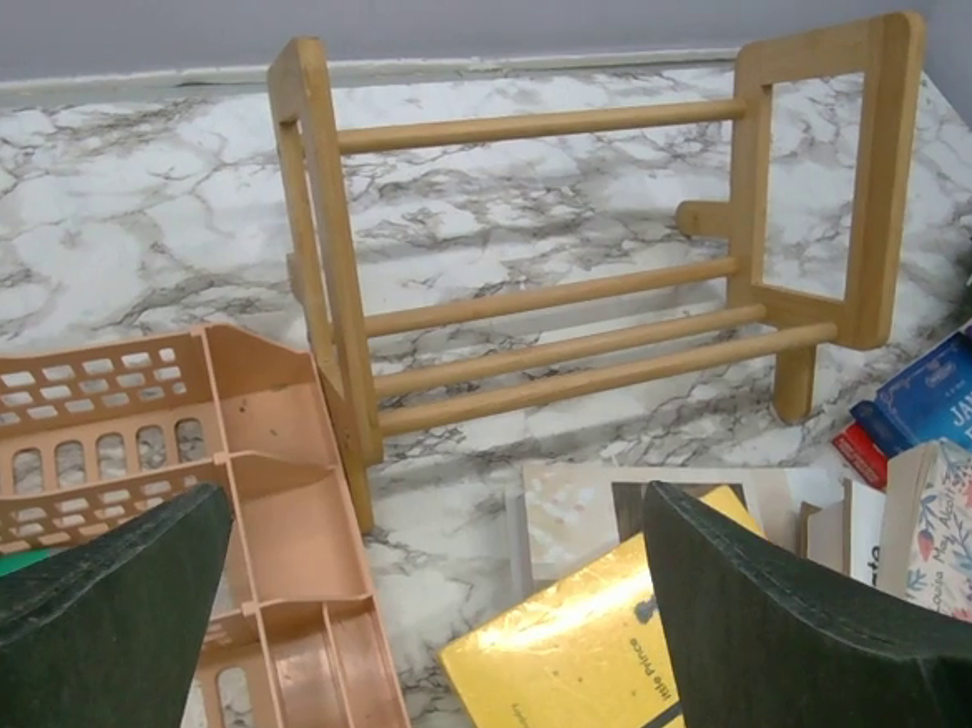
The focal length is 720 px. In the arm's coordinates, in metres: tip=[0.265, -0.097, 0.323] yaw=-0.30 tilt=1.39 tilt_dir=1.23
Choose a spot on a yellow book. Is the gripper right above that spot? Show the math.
Yellow book: at (557, 672)
Spot straight below the gripper: (353, 698)
Gap right in the picture ≈ 0.105 m
Gap up in the picture ≈ 0.009 m
Picture right, in the arm's axes = (cos(yaw), sin(yaw)) = (cos(-0.30), sin(-0.30)) = (0.955, -0.296)
Picture up, in the arm's axes = (-sin(yaw), cos(yaw)) = (0.296, 0.955)
Move = gap right * picture right + gap up * picture up = 0.105 * (0.955, -0.296) + 0.009 * (0.296, 0.955) = (0.103, -0.022) m
New position = tip + move = (0.265, -0.097) + (0.103, -0.022) = (0.368, -0.119) m
Distance to move = sqrt(0.103^2 + (-0.022)^2) = 0.105 m
Lined up (within 0.02 m)? 0.105 >= 0.02, so no
